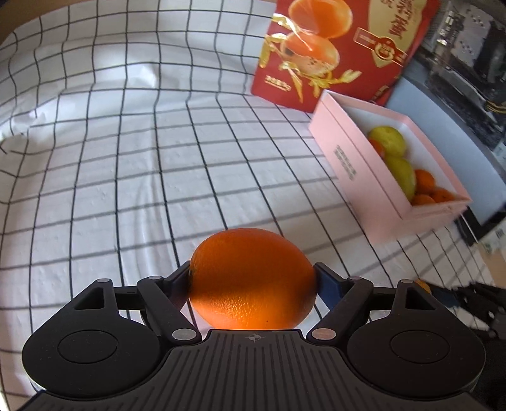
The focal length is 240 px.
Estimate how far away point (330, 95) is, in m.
0.289
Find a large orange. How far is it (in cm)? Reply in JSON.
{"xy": [252, 278], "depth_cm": 11.2}
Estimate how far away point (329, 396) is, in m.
0.037
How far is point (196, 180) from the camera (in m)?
0.232
